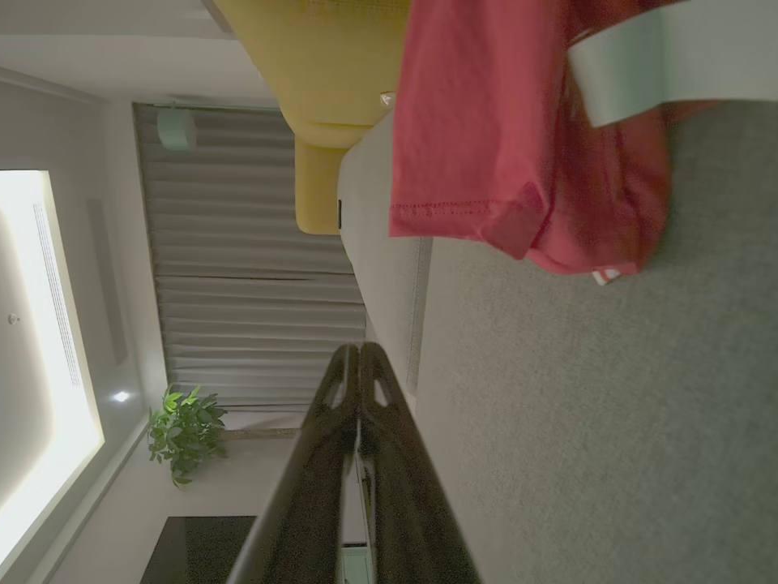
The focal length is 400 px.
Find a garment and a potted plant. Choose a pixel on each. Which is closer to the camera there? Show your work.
Garment: at (484, 121), depth ≈ 16.6 cm
Potted plant: at (183, 430), depth ≈ 334.6 cm
Compare the depths: 16.6 < 334.6
Closer to the camera: garment
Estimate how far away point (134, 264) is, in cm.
374.0
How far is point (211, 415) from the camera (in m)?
3.437
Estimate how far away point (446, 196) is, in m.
0.193
